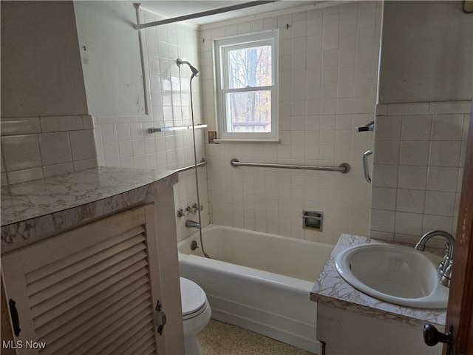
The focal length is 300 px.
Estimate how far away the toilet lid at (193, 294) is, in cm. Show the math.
Opposite edges: (183, 277), (186, 316)
Physical size ≈ 21.3 cm
Apparent size = sqrt((186 - 183)^2 + (316 - 277)^2) = 39 px
Distance = focal length * physical size / apparent size = 300 * 21.3 / 39 = 163.8 cm
